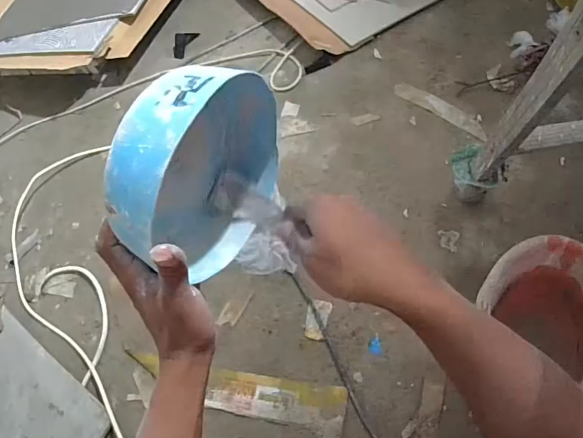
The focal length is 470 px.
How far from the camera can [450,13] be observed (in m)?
1.03

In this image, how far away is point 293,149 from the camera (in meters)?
0.96

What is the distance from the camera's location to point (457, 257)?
2.548ft

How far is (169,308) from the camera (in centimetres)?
31.5

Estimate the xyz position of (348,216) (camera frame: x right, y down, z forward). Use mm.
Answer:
(42, -2, 342)

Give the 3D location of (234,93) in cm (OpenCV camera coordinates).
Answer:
(-4.7, -10.9, 39.4)

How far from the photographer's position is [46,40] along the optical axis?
4.087ft

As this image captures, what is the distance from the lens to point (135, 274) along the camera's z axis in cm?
33.4

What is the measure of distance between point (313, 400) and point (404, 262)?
1.595ft

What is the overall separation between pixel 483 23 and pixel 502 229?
545 mm

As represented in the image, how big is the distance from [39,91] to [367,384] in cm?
127.8

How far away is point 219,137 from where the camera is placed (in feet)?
1.34

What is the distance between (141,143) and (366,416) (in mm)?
594

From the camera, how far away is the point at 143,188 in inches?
10.79

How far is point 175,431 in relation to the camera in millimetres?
314

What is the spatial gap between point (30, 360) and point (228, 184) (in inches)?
29.59

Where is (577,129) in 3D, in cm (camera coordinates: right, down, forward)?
(41.9, -13.3, 56.9)
